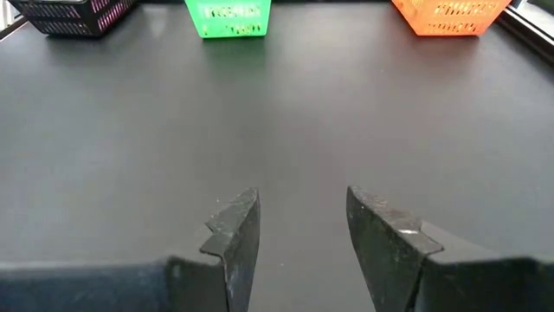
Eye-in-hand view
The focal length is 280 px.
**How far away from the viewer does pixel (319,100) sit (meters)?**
~0.290 m

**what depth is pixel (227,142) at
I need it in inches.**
~9.8 in

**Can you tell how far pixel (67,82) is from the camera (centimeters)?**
~31.7 cm

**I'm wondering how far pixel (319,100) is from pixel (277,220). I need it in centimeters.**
~14.5 cm

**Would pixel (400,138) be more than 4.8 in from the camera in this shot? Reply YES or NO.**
YES

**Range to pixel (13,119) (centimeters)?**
~27.5 cm

